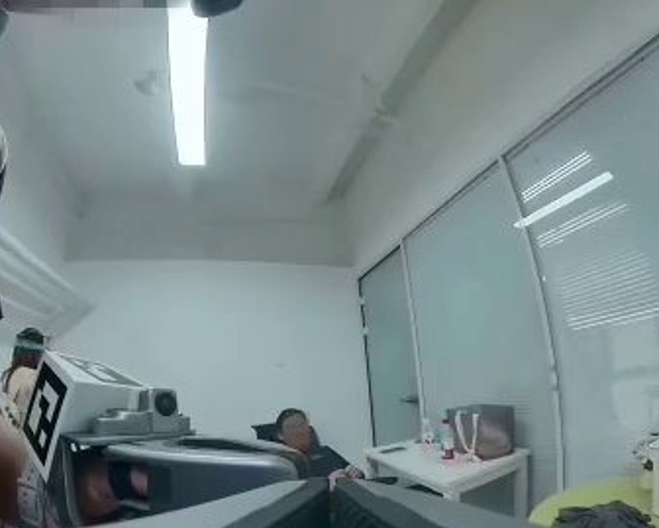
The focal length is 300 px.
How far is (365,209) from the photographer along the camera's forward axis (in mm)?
3210

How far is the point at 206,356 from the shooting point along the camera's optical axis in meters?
2.602

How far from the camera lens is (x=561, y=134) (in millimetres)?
1254

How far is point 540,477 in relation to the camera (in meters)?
1.055

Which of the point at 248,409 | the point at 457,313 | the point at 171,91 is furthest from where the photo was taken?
the point at 248,409

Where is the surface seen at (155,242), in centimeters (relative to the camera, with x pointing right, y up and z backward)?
(-181.2, 28.3, -291.2)

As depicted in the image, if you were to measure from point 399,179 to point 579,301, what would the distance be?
1.847 meters

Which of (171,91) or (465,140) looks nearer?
(171,91)

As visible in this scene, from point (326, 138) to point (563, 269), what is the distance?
2.358m

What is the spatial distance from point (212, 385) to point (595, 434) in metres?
2.833

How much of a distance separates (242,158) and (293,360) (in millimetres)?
2101

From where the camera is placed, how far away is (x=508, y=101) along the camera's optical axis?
1563 millimetres

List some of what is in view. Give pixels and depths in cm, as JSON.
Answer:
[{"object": "long strip light", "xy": [187, 83], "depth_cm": 151.2}]

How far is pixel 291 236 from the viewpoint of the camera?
3353 mm

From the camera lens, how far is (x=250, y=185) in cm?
335.4

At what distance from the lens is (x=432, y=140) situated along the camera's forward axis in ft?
7.326

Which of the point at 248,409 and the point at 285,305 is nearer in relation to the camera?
the point at 248,409

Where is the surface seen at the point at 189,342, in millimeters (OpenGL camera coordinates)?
(-1350, -710, -2608)
